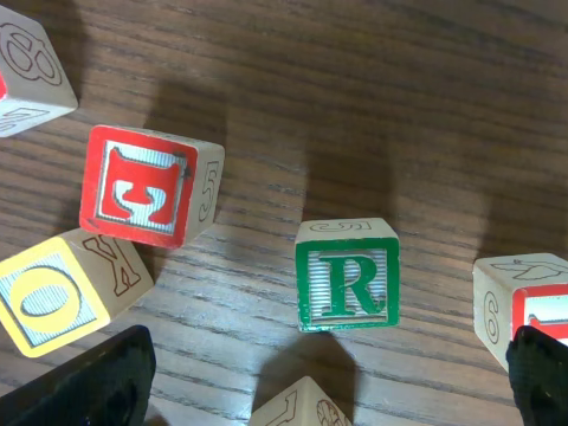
**How far left/right must the TCP travel to sit in line with the red block located at column 142, row 186?**
left by 5.0 cm

**In the tool frame, what's the up-or-down component of the offset to the red block located at column 142, row 186 from the tool axis?**
up by 3.2 cm

**How far in the gripper's pointing direction does the red block located at column 142, row 186 lie beyond the fingertips?**
2.7 cm

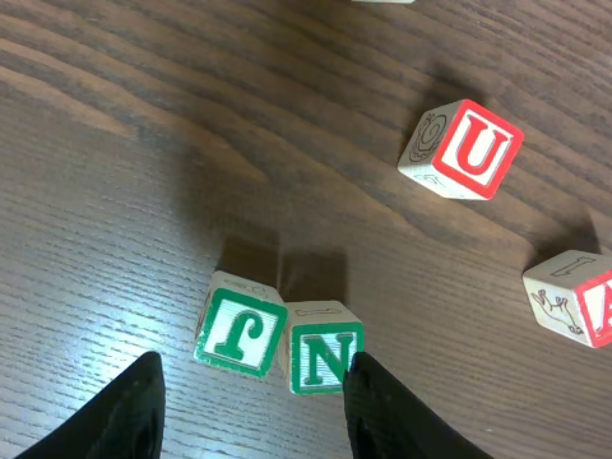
**How far left/right must the TCP travel to sit in line with the block located at column 593, row 300?**
right by 14.5 cm

**How far in the gripper's pointing direction does the block located at column 593, row 300 lie beyond the fingertips?**
7.2 cm

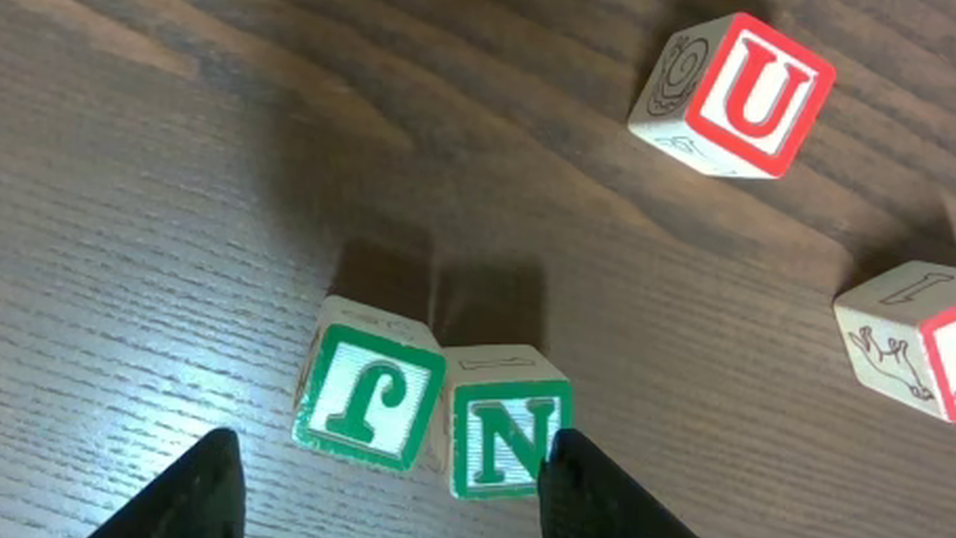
**How far left/right must the TCP travel to sit in line with the block located at column 950, row 337?**
right by 14.5 cm

**How far in the gripper's pointing direction does the block located at column 950, row 337 lie beyond the fingertips?**
7.2 cm

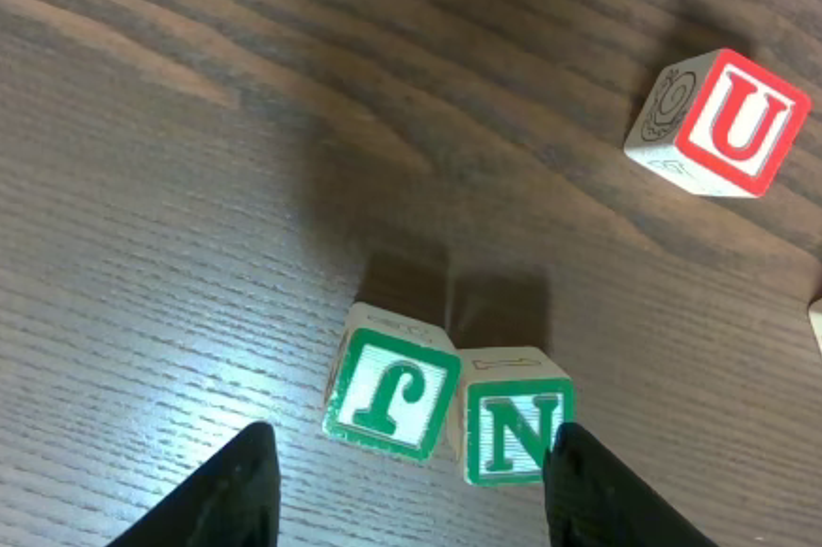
**How far left/right must the TCP travel to sit in line with the J-like block located at column 391, row 393?**
left by 0.3 cm

**How far in the gripper's pointing direction does the J-like block located at column 391, row 393 lie beyond the fingertips?**
5.4 cm

